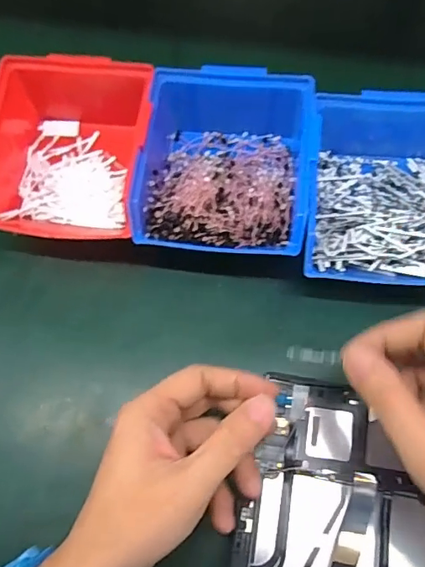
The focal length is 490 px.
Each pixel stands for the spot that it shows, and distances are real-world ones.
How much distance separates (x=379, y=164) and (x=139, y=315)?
0.771 feet

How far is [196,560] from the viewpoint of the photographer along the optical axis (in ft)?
1.025

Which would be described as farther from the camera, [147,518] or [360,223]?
[360,223]

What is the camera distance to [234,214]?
0.369 m

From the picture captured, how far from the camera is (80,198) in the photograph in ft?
1.313

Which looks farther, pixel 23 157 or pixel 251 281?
pixel 23 157

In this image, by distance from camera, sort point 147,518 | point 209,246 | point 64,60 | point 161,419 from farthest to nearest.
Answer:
point 64,60
point 209,246
point 161,419
point 147,518

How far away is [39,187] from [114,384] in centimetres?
17.7

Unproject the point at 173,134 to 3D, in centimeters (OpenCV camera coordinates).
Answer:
(-3.3, -12.7, 43.5)

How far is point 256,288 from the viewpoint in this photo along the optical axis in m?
0.389

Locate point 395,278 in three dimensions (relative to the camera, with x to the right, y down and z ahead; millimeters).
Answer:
(133, -3, 357)

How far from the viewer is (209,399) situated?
0.293 meters

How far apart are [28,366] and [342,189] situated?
0.283 metres

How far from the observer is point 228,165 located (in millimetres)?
405

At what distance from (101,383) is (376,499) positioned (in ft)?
0.680

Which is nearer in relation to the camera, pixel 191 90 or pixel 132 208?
pixel 132 208

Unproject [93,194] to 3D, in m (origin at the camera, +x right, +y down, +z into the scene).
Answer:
(-0.095, -0.070, 0.400)

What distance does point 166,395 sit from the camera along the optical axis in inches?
10.50

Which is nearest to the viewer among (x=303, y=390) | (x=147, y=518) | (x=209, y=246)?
(x=147, y=518)

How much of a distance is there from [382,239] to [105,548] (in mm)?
271

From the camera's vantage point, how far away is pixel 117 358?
0.374 m

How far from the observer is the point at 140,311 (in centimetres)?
38.6

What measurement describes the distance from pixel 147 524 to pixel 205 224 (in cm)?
20.6
